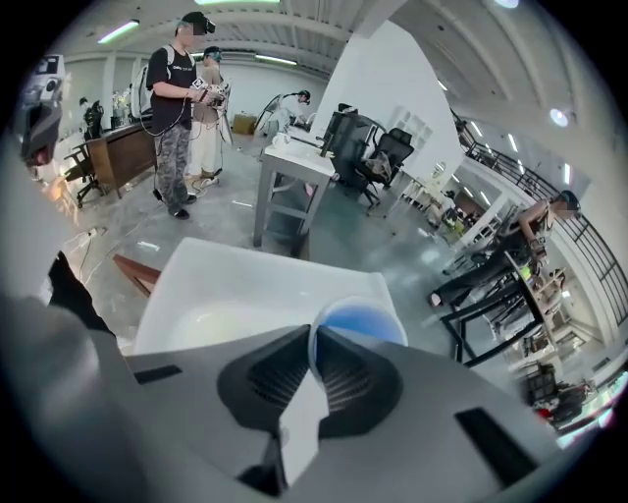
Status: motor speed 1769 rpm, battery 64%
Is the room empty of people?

No, several people are there.

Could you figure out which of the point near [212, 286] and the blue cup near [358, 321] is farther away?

Checking the point near [212, 286] against the blue cup near [358, 321], the farther from the camera turns out to be the point near [212, 286].

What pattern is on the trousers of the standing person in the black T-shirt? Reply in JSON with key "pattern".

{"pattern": "camouflage"}

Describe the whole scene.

A fisheye view shows a large, bright indoor workspace with a shiny grey floor, desks, office chairs and several people. Two people stand together at the left, one wearing a headset, while another leans over a dark-framed table at the right. In the foreground, dark gripper jaws are in front of a white surface and a round, blue-coloured object.

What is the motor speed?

The motor speed is 1769 rpm.

